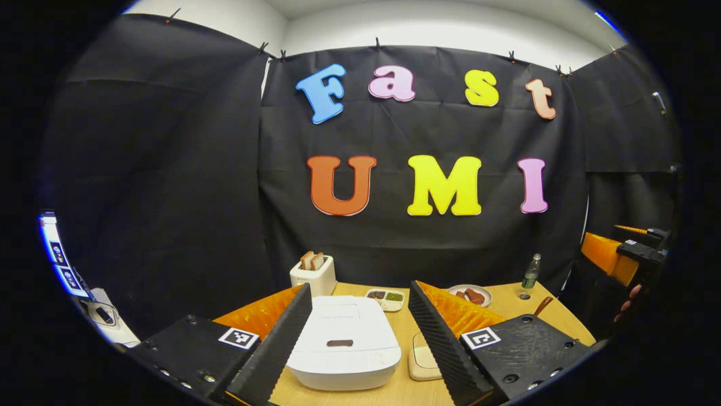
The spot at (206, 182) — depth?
0.739 metres.
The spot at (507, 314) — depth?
0.537 metres.
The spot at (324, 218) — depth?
1.002 metres.
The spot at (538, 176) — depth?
0.755 metres.
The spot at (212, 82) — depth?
0.650 metres.
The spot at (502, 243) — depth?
0.838 metres.
